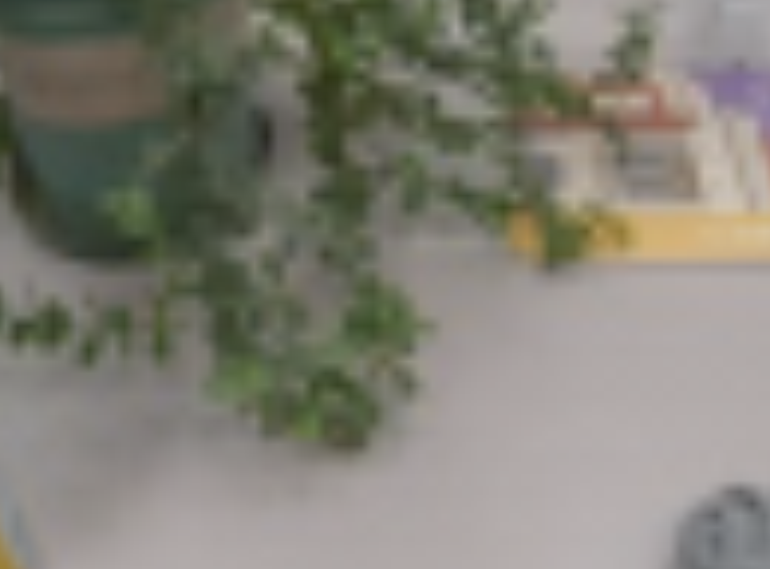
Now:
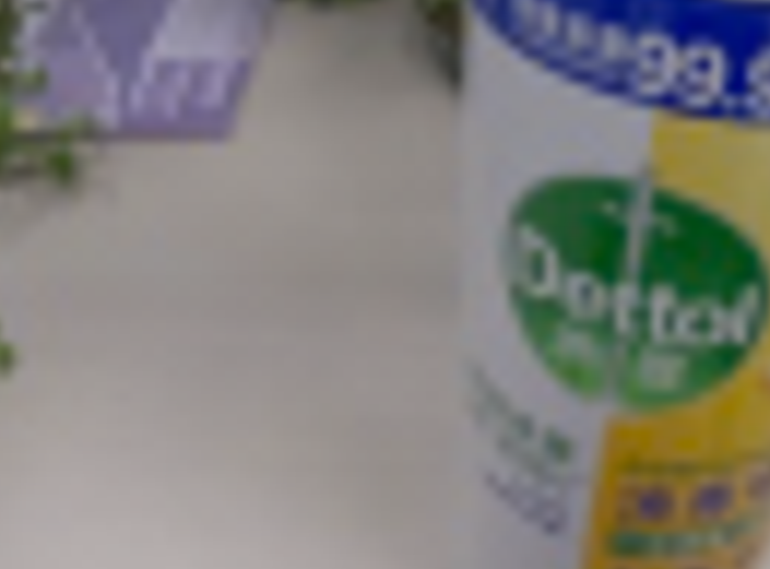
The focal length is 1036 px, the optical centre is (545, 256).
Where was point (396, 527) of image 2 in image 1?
out of view
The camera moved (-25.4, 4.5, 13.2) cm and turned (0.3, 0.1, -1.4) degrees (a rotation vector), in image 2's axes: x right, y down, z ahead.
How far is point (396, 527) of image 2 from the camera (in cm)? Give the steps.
In image 1: out of view, so can't triangulate
Depth by eye ≈ 24.2 cm
